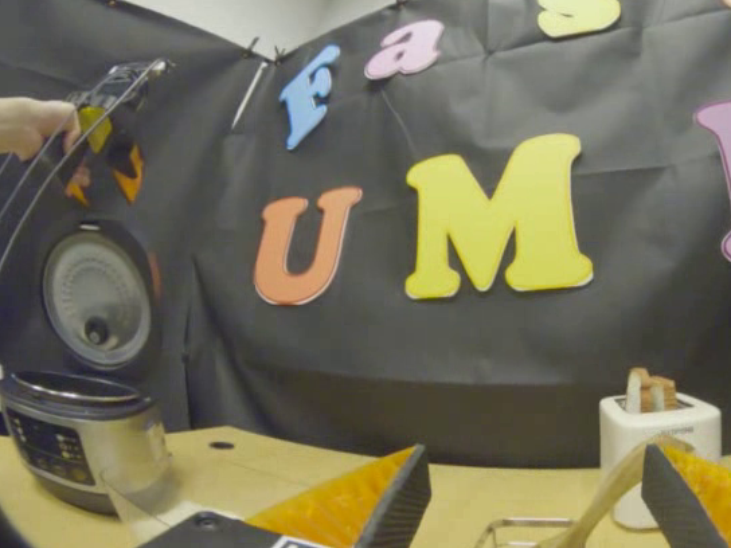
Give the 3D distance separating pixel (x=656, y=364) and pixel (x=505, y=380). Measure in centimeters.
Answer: Roughly 24.5 centimeters
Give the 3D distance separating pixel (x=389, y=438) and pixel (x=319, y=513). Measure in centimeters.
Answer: Roughly 76.7 centimeters
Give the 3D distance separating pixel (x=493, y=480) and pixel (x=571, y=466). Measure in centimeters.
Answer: Roughly 13.1 centimeters
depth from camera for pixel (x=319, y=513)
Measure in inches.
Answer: Roughly 3.9 inches
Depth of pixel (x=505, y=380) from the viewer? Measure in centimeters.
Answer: Roughly 67.2 centimeters
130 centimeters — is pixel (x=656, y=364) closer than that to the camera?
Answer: Yes
